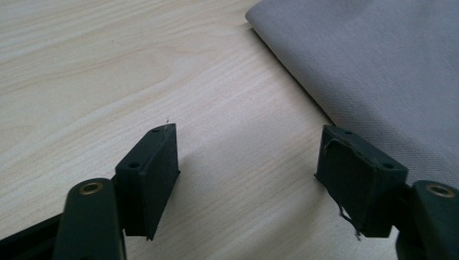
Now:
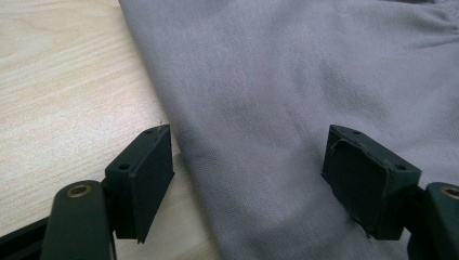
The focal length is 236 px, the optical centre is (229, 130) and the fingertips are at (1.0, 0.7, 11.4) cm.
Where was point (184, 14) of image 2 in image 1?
[325, 21]
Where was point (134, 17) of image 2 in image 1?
[276, 31]
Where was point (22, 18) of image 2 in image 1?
[165, 46]
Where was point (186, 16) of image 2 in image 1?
[328, 23]
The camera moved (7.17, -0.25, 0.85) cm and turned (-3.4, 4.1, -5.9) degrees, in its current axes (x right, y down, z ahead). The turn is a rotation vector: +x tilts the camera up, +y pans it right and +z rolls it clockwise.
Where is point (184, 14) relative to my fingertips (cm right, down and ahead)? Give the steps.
In image 1: (325, 21)
Lens distortion: small
Corrected for the turn = (325, 21) rotated by (3.4, -4.1, 5.9) degrees = (320, 17)
Disparity in x = 320 - 184 = 136 px
Pixels from centre = 320 - 229 = 91 px
Depth = (focal length * move right - pixels from centre * move ahead) / disparity = (236 * 7.17 - 91 * 0.85) / 136 = (1692.12 - 77.35) / 136 = 1614.77 / 136 = 11.9 cm
Right of the camera = (x - centre x) * depth / focal length = (184 - 229) * 11.9 / 236 = -2.3 cm
Down from the camera = (y - centre y) * depth / focal length = (14 - 130) * 11.9 / 236 = -5.8 cm
Offset = (right, down, depth) - fingertips = (-2.3, -5.8, 11.9) - (1.0, 0.7, 11.4) = (-3.3, -6.5, 0.5) cm
If I closed now, would that point be between the fingertips? no
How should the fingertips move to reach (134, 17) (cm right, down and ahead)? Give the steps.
In image 1: (276, 31)
Lens distortion: small
Corrected for the turn = (276, 31) rotated by (3.4, -4.1, 5.9) degrees = (270, 20)
Disparity in x = 270 - 134 = 136 px
Pixels from centre = 270 - 229 = 41 px
Depth = (focal length * move right - pixels from centre * move ahead) / disparity = (236 * 7.17 - 41 * 0.85) / 136 = (1692.12 - 34.85) / 136 = 1657.27 / 136 = 12.2 cm
Right of the camera = (x - centre x) * depth / focal length = (134 - 229) * 12.2 / 236 = -4.9 cm
Down from the camera = (y - centre y) * depth / focal length = (17 - 130) * 12.2 / 236 = -5.8 cm
Offset = (right, down, depth) - fingertips = (-4.9, -5.8, 12.2) - (1.0, 0.7, 11.4) = (-5.9, -6.5, 0.8) cm
If I closed now, would that point be between the fingertips? no
